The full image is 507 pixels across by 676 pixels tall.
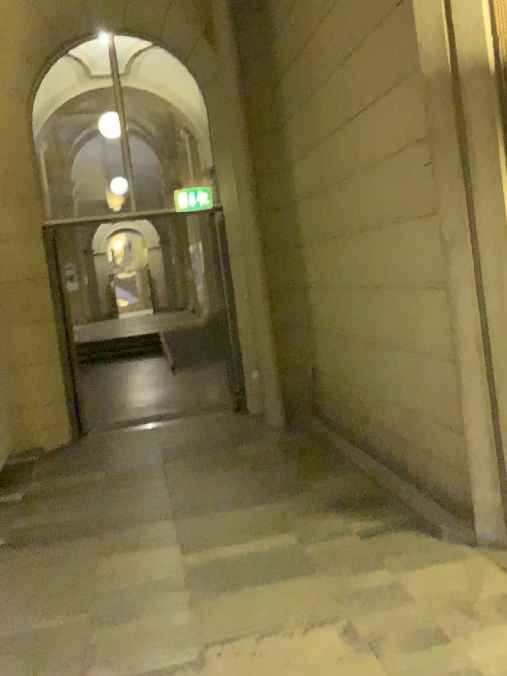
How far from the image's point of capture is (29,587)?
12.8 feet

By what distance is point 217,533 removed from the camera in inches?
171

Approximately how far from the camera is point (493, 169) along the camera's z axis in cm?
332

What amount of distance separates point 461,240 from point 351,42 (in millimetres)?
2045

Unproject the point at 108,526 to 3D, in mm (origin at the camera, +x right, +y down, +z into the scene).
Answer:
(-881, 1141, 4682)

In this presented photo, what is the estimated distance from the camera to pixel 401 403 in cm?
488

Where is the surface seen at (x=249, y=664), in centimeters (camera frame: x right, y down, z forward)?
(-1, 120, 287)

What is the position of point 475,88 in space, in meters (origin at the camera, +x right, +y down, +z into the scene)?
(1.00, -1.12, 3.31)

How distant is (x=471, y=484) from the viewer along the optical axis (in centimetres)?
365

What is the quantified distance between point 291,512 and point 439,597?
4.86 feet

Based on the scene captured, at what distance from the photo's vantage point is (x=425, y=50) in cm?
342

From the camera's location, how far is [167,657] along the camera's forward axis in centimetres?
301

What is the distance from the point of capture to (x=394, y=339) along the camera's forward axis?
16.1 ft

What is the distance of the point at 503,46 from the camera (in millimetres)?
3225
